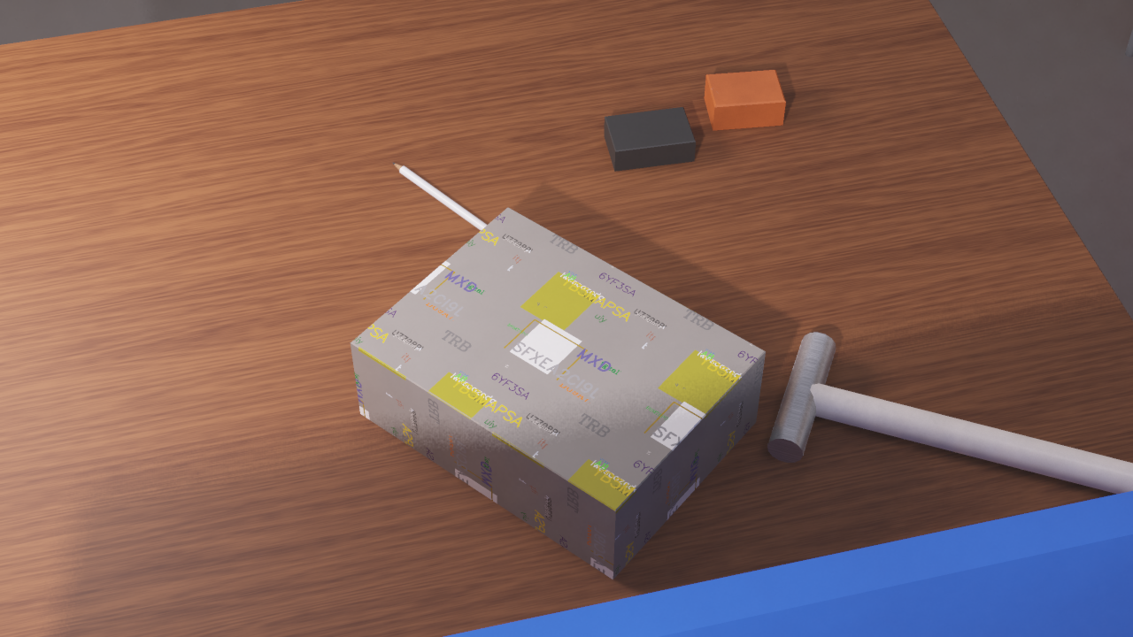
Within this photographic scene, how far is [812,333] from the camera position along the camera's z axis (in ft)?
4.263

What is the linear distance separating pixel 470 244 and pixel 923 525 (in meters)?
0.395

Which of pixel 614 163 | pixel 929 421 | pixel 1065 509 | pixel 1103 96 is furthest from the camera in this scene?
pixel 1103 96

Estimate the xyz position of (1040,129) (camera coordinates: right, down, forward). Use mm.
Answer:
(799, -319, 2836)

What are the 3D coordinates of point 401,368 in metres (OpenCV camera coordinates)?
(-0.118, 0.036, 1.199)

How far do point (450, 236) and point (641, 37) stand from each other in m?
0.313

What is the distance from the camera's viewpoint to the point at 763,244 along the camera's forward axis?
4.590 ft

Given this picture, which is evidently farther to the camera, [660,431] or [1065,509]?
[660,431]

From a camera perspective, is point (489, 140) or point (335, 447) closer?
point (335, 447)

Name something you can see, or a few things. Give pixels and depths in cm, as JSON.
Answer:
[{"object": "hammer", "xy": [923, 427], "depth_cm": 124.1}, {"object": "box", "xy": [558, 387], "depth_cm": 118.7}]

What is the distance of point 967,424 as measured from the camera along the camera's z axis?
1.240 metres

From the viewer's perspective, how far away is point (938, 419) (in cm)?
124.2

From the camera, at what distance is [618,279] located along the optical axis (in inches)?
49.52

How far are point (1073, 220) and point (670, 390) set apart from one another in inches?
66.46

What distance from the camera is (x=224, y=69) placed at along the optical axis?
61.01 inches

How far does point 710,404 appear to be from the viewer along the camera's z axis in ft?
3.862

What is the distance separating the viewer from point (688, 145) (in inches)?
57.11

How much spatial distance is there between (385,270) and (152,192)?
0.225 m
